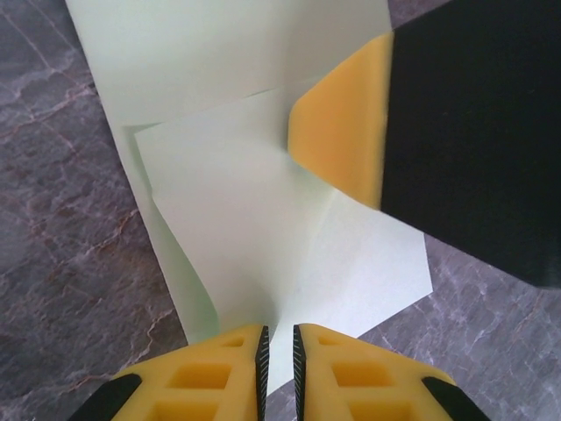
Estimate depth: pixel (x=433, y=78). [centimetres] 6.3 centimetres.
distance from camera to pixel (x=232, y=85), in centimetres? 9.4 centimetres.
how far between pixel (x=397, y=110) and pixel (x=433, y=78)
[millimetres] 8 millimetres.
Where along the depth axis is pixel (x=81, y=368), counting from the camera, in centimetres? 8.5 centimetres.
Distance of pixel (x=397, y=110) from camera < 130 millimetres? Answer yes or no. Yes.
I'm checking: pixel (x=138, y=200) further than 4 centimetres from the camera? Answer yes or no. Yes.
